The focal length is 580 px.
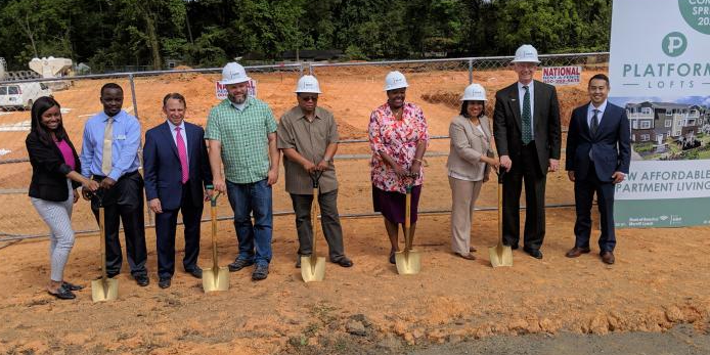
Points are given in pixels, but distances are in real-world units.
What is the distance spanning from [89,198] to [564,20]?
34988 millimetres

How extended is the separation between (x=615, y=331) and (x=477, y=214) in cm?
353

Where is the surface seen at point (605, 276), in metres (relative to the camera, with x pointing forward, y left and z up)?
(5.61, -2.40, -0.95)

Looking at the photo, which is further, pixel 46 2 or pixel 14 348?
pixel 46 2

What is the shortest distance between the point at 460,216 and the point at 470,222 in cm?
15

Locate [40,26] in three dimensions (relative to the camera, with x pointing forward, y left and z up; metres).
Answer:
(46.68, 25.35, 12.20)

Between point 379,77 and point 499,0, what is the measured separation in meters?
15.4

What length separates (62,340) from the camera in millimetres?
4588

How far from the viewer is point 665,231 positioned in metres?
7.02

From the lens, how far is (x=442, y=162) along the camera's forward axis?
39.1 feet

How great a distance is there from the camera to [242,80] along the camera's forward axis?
531cm

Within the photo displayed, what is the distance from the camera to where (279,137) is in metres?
5.57

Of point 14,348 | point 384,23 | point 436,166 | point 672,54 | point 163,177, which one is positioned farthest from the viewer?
point 384,23

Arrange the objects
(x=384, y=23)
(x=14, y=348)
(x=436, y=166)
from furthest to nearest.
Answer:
(x=384, y=23), (x=436, y=166), (x=14, y=348)

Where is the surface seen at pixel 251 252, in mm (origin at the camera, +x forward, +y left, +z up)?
(5993, 1067, -767)

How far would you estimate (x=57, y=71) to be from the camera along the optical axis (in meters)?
37.5

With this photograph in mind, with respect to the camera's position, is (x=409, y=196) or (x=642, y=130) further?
(x=642, y=130)

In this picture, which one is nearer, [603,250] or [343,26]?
[603,250]

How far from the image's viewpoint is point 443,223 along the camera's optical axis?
25.2 ft

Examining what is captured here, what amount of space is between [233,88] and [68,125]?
1581cm

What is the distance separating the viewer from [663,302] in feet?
16.5

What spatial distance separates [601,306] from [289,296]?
106 inches

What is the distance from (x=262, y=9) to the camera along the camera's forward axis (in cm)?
3870
